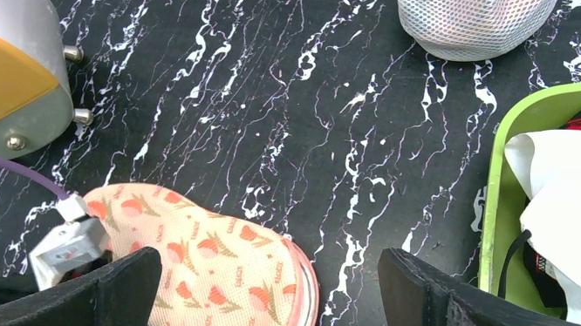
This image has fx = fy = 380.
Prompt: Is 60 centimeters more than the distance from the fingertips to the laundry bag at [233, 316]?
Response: yes

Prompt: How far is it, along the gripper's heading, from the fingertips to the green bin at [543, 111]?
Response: Around 19.3 centimeters forward.

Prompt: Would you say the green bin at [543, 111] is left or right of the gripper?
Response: Confirmed: right.

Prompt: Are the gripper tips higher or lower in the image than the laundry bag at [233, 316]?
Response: The gripper tips are higher in the image.

